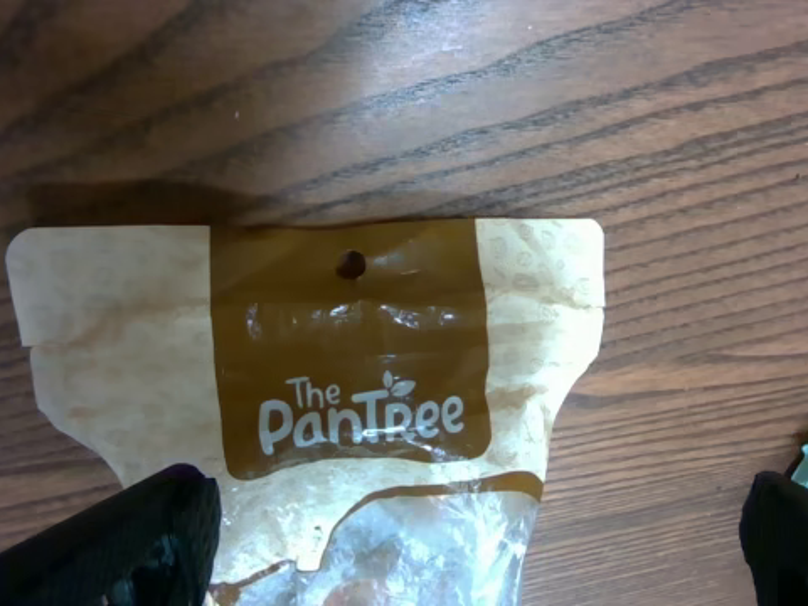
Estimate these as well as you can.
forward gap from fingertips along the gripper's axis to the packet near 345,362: 4.7 cm
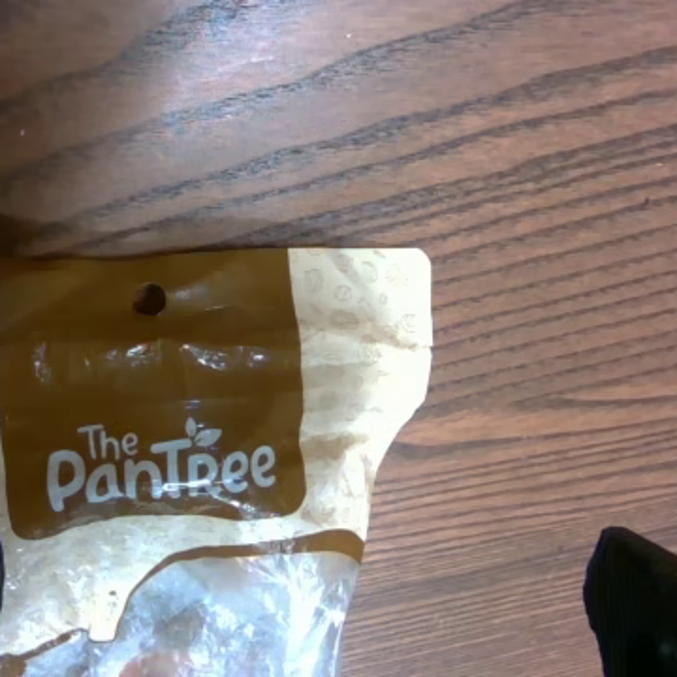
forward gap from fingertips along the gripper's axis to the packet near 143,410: 4.6 cm
